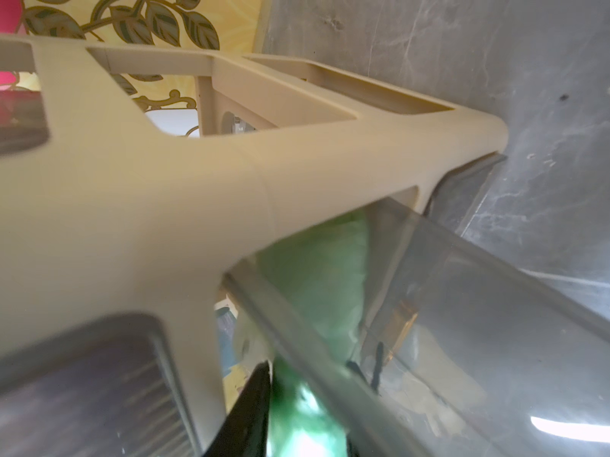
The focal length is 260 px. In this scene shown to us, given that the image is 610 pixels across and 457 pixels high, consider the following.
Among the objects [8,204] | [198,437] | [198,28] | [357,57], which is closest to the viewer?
[8,204]

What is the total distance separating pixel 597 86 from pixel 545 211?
0.169ft

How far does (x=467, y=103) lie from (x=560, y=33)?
1.53 inches

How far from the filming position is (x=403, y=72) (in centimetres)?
16.3

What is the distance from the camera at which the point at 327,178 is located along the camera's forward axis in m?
0.07

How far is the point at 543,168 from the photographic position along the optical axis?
12.6 cm

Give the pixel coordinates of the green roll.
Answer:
(318, 284)

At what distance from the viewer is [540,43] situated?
0.12 meters

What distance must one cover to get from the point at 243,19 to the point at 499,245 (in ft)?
0.97

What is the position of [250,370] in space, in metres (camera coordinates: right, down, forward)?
(-0.020, 0.049, 0.093)

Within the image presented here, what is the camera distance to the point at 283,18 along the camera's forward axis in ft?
0.75

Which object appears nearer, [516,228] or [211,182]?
[211,182]

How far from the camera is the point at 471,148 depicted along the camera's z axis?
10.7 cm

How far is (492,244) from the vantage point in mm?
151

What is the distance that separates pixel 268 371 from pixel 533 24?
0.17 m

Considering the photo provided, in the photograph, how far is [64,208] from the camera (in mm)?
42

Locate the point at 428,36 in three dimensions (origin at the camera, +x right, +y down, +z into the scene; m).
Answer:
(0.070, -0.102, 0.148)

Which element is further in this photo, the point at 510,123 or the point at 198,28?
the point at 198,28
